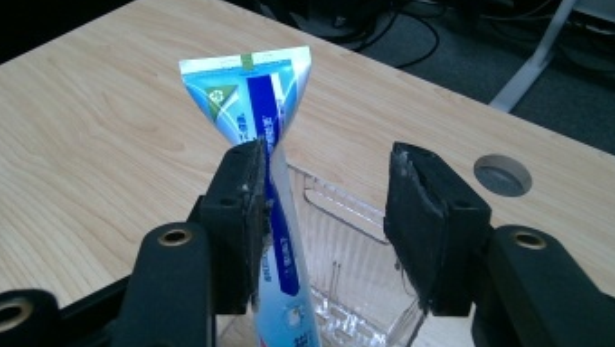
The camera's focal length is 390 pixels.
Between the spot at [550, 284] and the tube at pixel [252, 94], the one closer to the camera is the spot at [550, 284].
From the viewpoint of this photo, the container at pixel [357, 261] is 23 cm away.
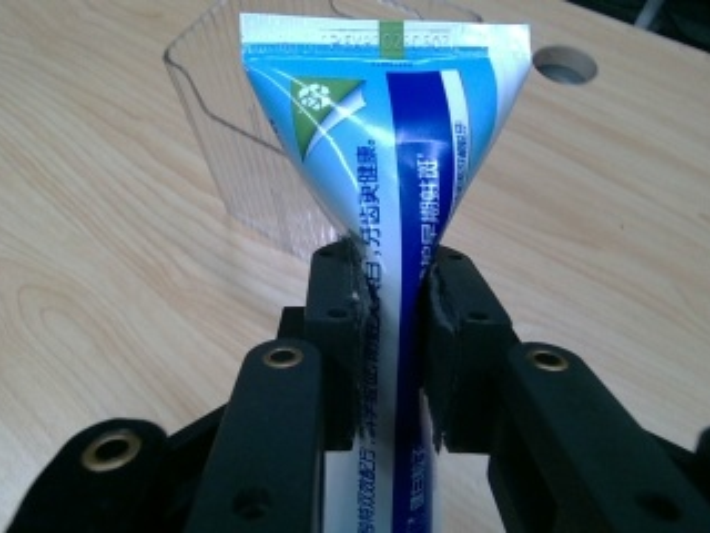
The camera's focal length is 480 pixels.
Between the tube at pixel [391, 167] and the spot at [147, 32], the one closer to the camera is the tube at pixel [391, 167].
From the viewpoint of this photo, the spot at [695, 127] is 34 cm away.
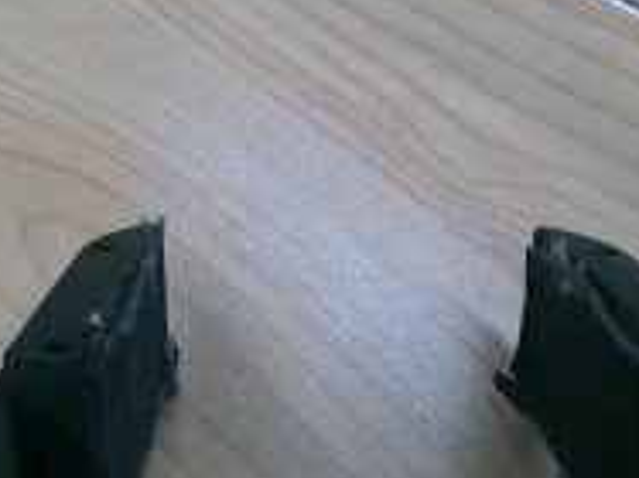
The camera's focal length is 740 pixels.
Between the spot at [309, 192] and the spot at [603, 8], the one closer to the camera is the spot at [309, 192].
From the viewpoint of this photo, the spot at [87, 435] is 7 cm away.
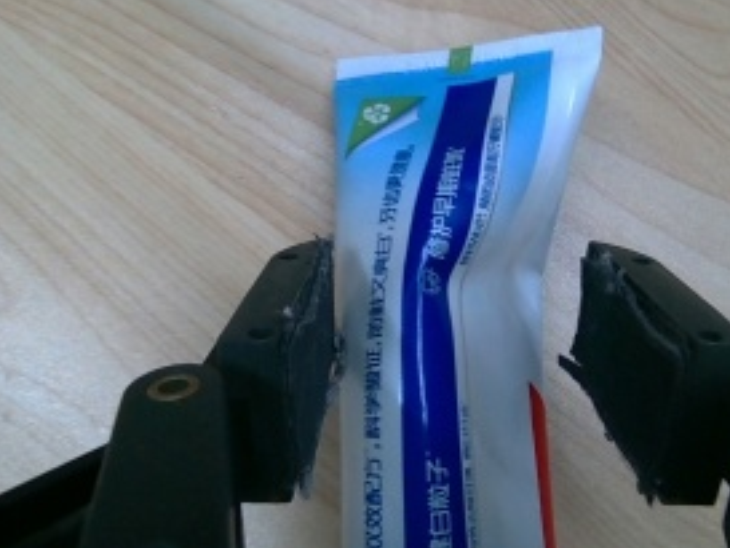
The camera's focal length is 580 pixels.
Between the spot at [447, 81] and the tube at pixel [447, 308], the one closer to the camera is the tube at pixel [447, 308].
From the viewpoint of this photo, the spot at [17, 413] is 12 cm away.
